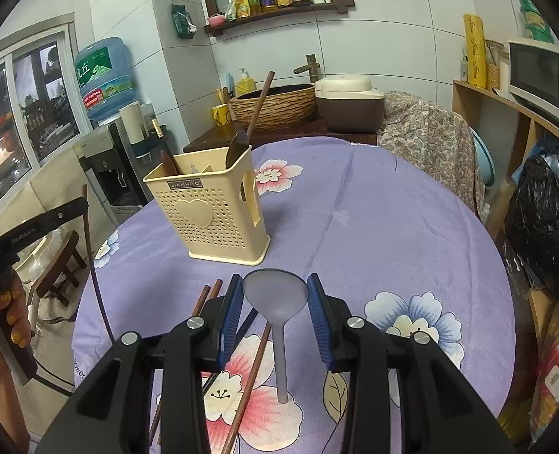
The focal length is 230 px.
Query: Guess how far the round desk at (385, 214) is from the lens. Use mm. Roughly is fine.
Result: 350 millimeters
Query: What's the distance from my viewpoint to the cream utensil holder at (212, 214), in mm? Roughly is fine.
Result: 270 millimeters
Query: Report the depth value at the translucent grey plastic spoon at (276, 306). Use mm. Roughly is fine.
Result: 112 millimeters
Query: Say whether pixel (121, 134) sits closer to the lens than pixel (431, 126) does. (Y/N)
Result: N
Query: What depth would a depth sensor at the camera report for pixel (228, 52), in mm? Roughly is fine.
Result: 936 millimeters
